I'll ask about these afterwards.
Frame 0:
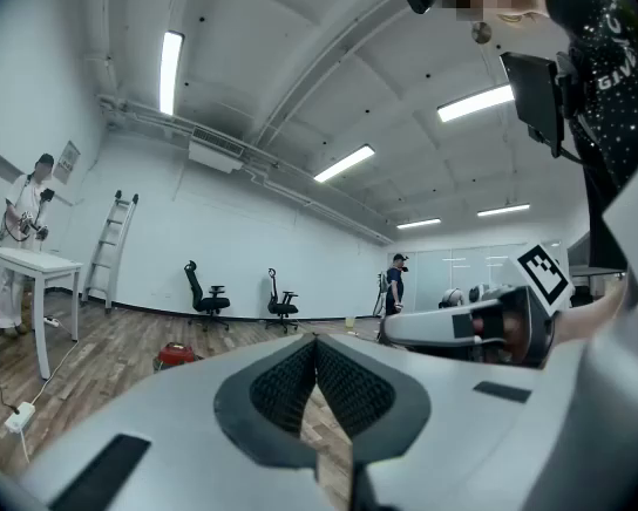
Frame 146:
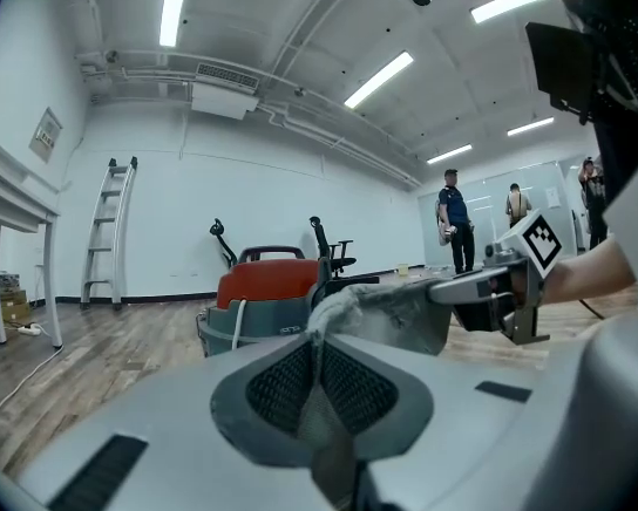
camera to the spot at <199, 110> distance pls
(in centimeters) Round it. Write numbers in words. two hundred five centimetres
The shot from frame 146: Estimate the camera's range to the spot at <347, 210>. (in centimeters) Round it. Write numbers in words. three hundred ninety-nine centimetres
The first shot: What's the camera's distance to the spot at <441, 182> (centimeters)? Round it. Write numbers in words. three hundred ninety centimetres
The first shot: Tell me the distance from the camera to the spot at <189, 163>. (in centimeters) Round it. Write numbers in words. two hundred eighty-six centimetres
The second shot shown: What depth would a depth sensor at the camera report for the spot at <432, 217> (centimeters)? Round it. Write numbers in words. five hundred thirty-nine centimetres
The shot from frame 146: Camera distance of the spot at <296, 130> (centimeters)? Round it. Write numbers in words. two hundred eighty-three centimetres
